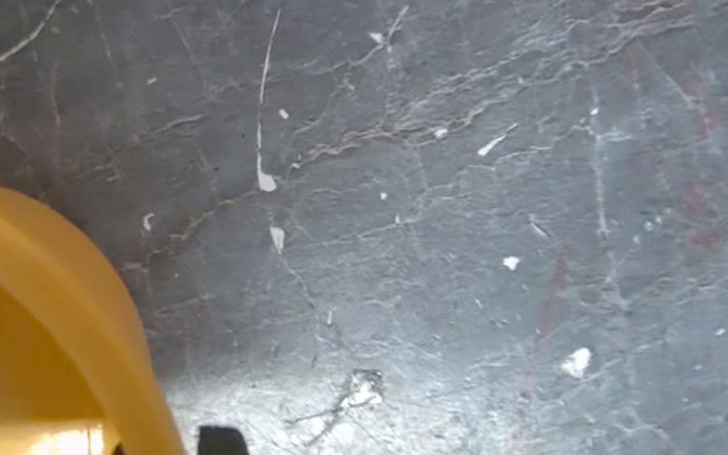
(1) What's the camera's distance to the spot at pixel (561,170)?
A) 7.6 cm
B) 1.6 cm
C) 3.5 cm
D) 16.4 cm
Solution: D
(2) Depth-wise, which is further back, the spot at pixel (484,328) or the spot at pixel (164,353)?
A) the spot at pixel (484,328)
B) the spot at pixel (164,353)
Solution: A
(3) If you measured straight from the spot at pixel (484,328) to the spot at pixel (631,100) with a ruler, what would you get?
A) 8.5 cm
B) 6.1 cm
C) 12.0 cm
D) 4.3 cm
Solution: B
